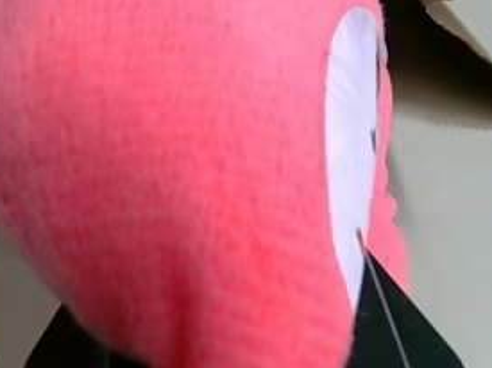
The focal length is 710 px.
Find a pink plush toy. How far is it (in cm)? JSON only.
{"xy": [169, 83], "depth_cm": 5.5}
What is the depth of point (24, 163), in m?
0.06
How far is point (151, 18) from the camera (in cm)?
5.7
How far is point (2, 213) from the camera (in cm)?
6.0
